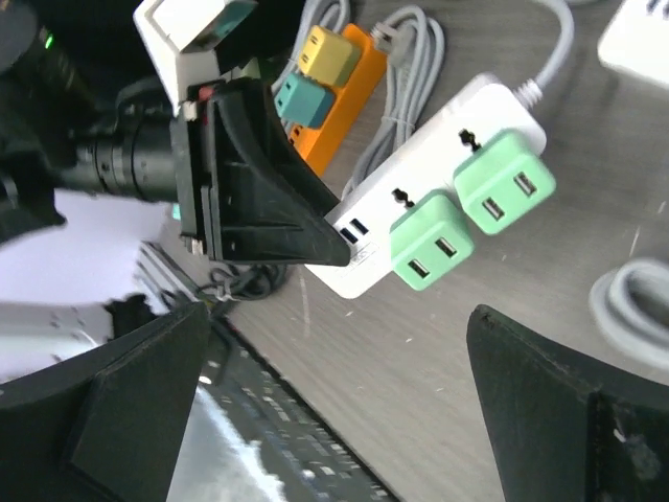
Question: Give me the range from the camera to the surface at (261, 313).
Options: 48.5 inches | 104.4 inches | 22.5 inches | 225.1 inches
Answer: 22.5 inches

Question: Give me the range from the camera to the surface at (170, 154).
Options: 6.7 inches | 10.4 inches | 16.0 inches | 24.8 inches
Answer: 10.4 inches

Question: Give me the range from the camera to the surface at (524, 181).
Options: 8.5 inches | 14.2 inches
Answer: 8.5 inches

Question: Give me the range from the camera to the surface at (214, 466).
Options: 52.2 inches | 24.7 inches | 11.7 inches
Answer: 24.7 inches

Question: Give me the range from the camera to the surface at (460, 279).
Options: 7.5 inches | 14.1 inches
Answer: 14.1 inches

